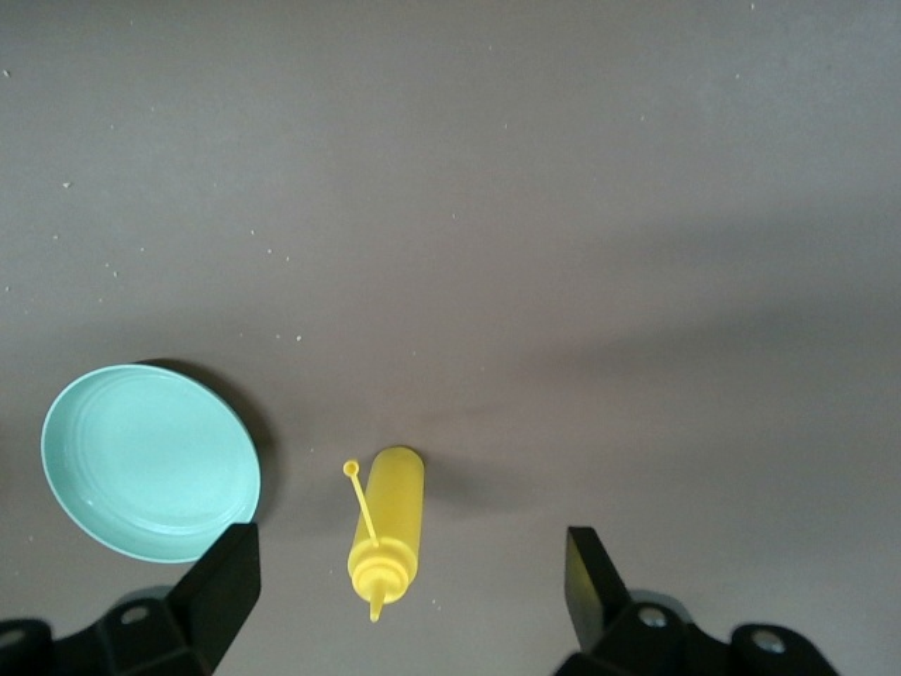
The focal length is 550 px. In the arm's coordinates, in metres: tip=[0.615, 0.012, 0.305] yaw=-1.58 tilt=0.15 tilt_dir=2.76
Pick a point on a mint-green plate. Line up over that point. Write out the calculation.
Mint-green plate: pixel (151, 465)
Where the gripper would land: (456, 319)
Gap right in the image ~ -0.289 m
Gap up in the image ~ -0.139 m
Image right, in the arm's axes = (cos(yaw), sin(yaw)) = (cos(-1.58), sin(-1.58)) = (-0.009, -1.000)
Image up, in the arm's axes = (-sin(yaw), cos(yaw)) = (1.000, -0.009)
Move = gap right * image right + gap up * image up = -0.289 * (-0.009, -1.000) + (-0.139) * (1.000, -0.009) = (-0.136, 0.290) m
New position = tip + move = (0.615, 0.012) + (-0.136, 0.290) = (0.479, 0.302) m
Distance to move = sqrt((-0.136)**2 + 0.290**2) = 0.320 m
Lined up already (within 0.02 m)? 0.320 >= 0.02, so no
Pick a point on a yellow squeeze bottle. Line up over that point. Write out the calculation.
Yellow squeeze bottle: pixel (383, 562)
Where the gripper would land: (456, 319)
Gap right in the image ~ -0.045 m
Gap up in the image ~ -0.132 m
Image right, in the arm's axes = (cos(yaw), sin(yaw)) = (cos(-1.58), sin(-1.58)) = (-0.009, -1.000)
Image up, in the arm's axes = (-sin(yaw), cos(yaw)) = (1.000, -0.009)
Move = gap right * image right + gap up * image up = -0.045 * (-0.009, -1.000) + (-0.132) * (1.000, -0.009) = (-0.132, 0.046) m
New position = tip + move = (0.615, 0.012) + (-0.132, 0.046) = (0.483, 0.058) m
Distance to move = sqrt((-0.132)**2 + 0.046**2) = 0.140 m
Lined up already (within 0.02 m)? 0.140 >= 0.02, so no
